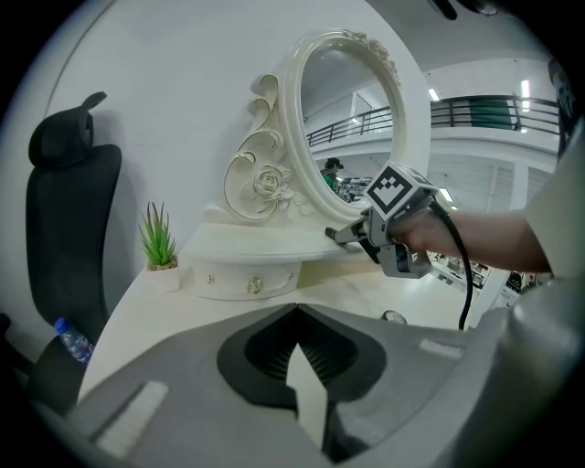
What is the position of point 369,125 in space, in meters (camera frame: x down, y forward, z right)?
(-3.046, 2.972, 2.102)

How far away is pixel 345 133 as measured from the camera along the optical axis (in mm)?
3552

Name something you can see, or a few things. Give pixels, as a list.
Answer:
- black office chair (69, 209)

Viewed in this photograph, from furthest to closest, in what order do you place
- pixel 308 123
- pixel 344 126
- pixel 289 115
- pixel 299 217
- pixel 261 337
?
pixel 308 123
pixel 344 126
pixel 299 217
pixel 289 115
pixel 261 337

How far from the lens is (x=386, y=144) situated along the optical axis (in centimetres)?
238.2

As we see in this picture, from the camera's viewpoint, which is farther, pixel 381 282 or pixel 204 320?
pixel 381 282

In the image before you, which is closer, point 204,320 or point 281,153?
point 204,320

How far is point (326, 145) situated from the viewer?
391.9 cm

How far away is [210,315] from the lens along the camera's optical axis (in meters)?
0.156

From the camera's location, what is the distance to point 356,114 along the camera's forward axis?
3179 mm

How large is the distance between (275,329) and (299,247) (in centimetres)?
16.2

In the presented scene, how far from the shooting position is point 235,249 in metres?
0.171

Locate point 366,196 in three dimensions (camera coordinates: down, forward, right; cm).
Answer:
(-5.7, 19.1, 11.0)

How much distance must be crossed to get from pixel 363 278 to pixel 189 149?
554mm

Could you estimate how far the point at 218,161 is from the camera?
28.0cm

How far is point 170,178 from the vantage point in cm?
25.0

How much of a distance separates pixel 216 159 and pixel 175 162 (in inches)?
3.99

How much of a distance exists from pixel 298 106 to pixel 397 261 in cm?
33.9
